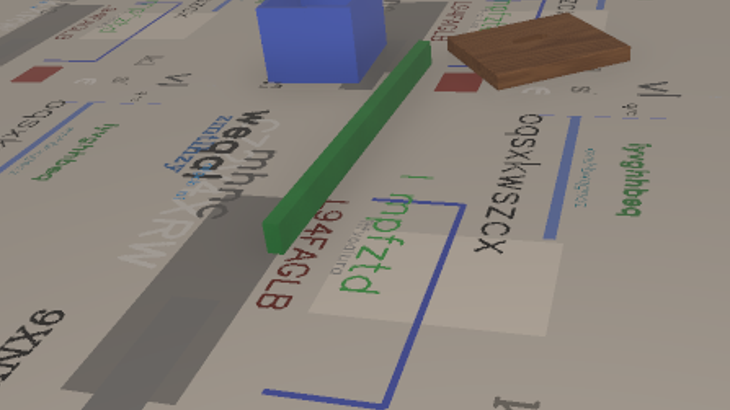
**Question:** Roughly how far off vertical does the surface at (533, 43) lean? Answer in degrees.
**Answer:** 88 deg

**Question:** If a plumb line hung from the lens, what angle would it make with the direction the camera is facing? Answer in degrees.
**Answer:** 60 deg

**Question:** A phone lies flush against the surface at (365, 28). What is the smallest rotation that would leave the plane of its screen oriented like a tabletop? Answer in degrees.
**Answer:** 90 deg

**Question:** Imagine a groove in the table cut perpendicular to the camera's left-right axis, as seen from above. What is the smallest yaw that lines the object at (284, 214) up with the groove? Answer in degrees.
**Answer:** 24 deg

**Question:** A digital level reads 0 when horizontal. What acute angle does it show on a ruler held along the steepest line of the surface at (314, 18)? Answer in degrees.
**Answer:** 90 deg

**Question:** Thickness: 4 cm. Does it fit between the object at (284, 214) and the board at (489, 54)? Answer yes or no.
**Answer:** No

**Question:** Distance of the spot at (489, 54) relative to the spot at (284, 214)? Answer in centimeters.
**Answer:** 25 cm

